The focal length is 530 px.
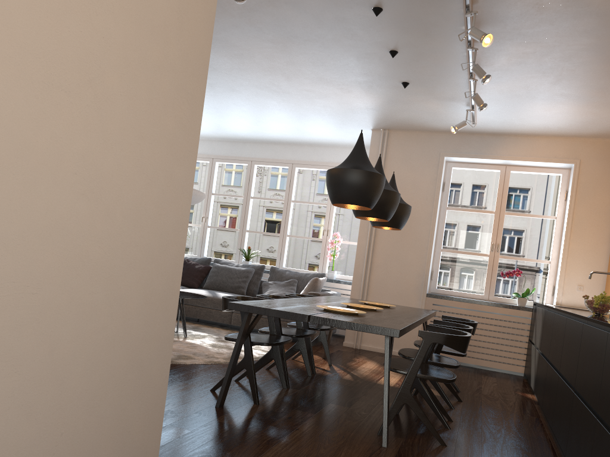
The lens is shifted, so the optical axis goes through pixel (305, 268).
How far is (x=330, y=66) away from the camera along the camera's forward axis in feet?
15.7

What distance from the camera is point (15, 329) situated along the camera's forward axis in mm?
1115

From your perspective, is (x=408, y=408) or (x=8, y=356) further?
(x=408, y=408)

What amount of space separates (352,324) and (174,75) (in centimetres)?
189

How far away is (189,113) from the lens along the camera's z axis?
5.34 feet

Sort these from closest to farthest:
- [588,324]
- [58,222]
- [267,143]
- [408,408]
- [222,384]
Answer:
[58,222] → [588,324] → [222,384] → [408,408] → [267,143]

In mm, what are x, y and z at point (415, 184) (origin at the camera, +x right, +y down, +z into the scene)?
(1365, -1031, 6509)

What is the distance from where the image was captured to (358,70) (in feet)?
15.7

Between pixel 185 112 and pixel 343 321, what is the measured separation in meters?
1.77

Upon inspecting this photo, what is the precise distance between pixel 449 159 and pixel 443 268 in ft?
168

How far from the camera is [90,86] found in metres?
1.23

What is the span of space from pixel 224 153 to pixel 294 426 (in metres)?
6.08

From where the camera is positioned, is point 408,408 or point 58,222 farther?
point 408,408

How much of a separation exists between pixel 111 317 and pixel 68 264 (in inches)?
8.8

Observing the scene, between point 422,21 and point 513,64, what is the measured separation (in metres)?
1.00

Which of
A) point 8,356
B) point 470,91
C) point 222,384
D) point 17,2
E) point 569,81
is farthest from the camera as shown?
point 470,91

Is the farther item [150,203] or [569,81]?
[569,81]

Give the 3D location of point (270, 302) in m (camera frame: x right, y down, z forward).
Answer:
(-0.24, 0.24, 3.68)

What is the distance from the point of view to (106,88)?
1.28 meters

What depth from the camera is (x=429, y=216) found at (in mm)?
6442

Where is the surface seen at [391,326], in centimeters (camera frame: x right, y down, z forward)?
(51, 34, 311)

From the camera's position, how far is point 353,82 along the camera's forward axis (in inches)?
201

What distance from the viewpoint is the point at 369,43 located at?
419 cm
